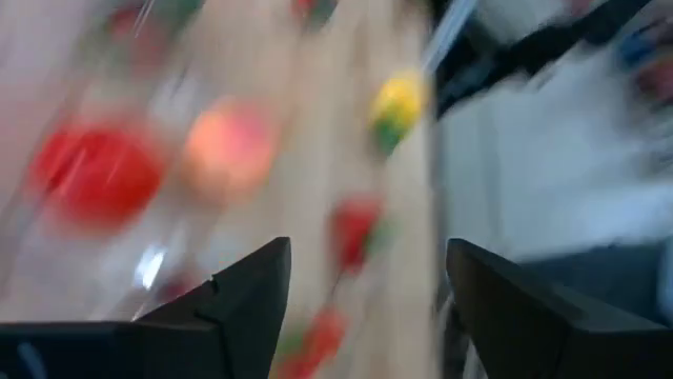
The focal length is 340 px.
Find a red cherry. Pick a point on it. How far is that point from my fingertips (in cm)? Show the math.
Where the fingertips would meet: pixel (370, 252), depth ≈ 11.0 cm
Red cherry: pixel (97, 170), depth ≈ 14.8 cm
Ahead = object depth - fingertip depth = 14.8 - 11.0 = 3.8 cm
Right of the fingertips ≈ -11.6 cm
Down from the fingertips ≈ -2.9 cm
Straight-line distance = √(ahead² + right² + down²) = √(3.8² + (-11.6)² + (-2.9)²) = 12.5 cm
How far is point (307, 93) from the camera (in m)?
0.301
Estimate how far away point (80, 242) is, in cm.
17.9
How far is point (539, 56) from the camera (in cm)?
58.4
